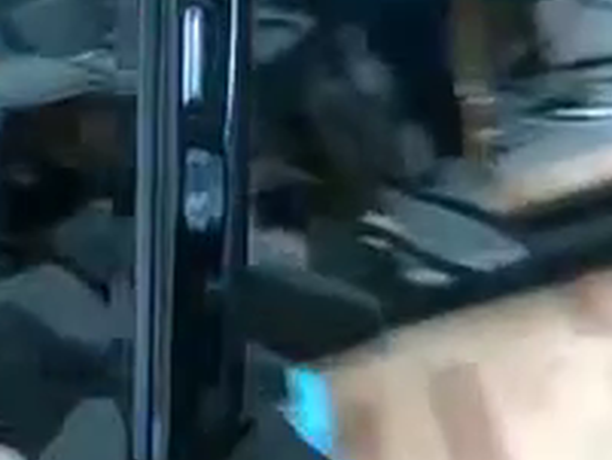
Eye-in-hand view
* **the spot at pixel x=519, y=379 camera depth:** 45.4 cm.
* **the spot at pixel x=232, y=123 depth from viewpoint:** 9.3 cm.
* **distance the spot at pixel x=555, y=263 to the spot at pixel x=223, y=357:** 44.9 cm.
